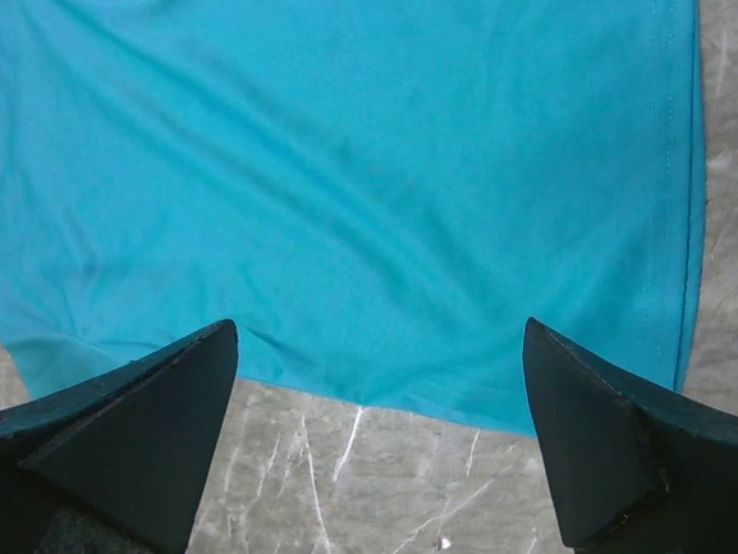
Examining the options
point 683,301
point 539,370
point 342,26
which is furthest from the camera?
point 342,26

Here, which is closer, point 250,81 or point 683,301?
point 683,301

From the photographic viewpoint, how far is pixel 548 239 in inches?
10.48

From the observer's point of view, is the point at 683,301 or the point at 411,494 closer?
the point at 683,301

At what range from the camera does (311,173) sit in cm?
32.2

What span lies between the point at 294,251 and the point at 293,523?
0.194 m

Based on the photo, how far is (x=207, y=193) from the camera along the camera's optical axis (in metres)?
0.359

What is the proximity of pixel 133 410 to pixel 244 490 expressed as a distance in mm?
316

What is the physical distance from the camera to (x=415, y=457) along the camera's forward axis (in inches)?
12.36

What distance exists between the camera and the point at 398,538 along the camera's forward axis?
0.325m

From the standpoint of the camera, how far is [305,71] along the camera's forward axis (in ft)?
1.043

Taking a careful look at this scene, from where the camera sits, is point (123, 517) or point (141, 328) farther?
point (141, 328)

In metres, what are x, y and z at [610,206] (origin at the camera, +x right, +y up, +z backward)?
(0.125, 0.036, -0.252)

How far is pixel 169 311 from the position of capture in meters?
0.384

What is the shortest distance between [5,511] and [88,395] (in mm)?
28

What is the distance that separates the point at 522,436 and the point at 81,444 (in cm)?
25.3

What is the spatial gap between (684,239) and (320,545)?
302mm

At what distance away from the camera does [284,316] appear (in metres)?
0.342

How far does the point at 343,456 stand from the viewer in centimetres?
33.6

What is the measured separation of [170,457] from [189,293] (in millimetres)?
281

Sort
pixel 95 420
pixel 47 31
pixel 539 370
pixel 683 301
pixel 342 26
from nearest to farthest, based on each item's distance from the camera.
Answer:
pixel 95 420
pixel 539 370
pixel 683 301
pixel 342 26
pixel 47 31

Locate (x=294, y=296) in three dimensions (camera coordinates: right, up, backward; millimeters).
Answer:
(-49, -13, -337)

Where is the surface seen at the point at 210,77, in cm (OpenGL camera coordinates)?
(-10.9, 13.7, -34.8)
